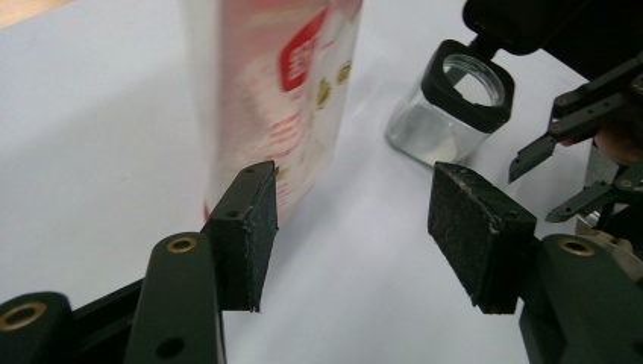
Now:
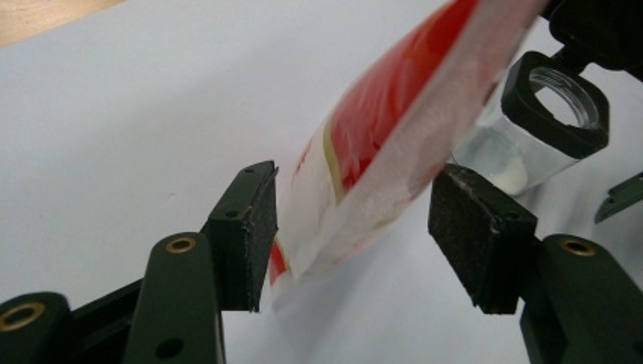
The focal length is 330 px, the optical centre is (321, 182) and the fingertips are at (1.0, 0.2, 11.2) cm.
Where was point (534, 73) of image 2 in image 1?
[450, 59]
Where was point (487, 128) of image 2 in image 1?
[416, 111]
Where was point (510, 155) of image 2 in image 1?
[444, 136]
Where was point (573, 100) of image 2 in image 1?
[487, 82]
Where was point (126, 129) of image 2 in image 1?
[78, 122]
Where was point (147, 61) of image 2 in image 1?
[97, 58]
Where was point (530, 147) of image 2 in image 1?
[456, 127]
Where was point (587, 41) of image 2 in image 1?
[496, 30]
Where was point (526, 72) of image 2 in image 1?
[442, 58]
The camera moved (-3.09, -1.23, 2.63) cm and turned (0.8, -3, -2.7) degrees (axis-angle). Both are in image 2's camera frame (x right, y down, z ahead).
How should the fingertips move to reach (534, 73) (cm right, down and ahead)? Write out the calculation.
Same point in image 1: (450, 59)
Lens distortion: small
Corrected for the turn = (450, 59) rotated by (-0.8, 3, 2.7) degrees = (475, 68)
Disparity in x = 475 - 534 = -59 px
Pixels from centre = 475 - 321 = 154 px
Depth = (focal length * move right - pixels from centre * move ahead) / disparity = (330 * (-3.09) - 154 * 2.63) / (-59) = (-1019.7 - 405.02) / (-59) = -1424.72 / (-59) = 24.1 cm
Right of the camera = (x - centre x) * depth / focal length = (534 - 321) * 24.1 / 330 = 15.6 cm
Down from the camera = (y - centre y) * depth / focal length = (73 - 182) * 24.1 / 330 = -8.0 cm
Offset = (right, down, depth) - fingertips = (15.6, -8.0, 24.1) - (1.0, 0.2, 11.2) = (14.6, -8.2, 12.9) cm
Between the fingers? no
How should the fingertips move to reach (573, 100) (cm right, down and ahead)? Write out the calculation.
Same point in image 1: (487, 82)
Lens distortion: small
Corrected for the turn = (487, 82) rotated by (-0.8, 3, 2.7) degrees = (513, 93)
Disparity in x = 513 - 573 = -60 px
Pixels from centre = 513 - 321 = 192 px
Depth = (focal length * move right - pixels from centre * move ahead) / disparity = (330 * (-3.09) - 192 * 2.63) / (-60) = (-1019.7 - 504.96) / (-60) = -1524.66 / (-60) = 25.4 cm
Right of the camera ≈ 19.7 cm
Down from the camera ≈ -6.3 cm
Offset = (right, down, depth) - fingertips = (19.7, -6.3, 25.4) - (1.0, 0.2, 11.2) = (18.7, -6.5, 14.2) cm
Between the fingers? no
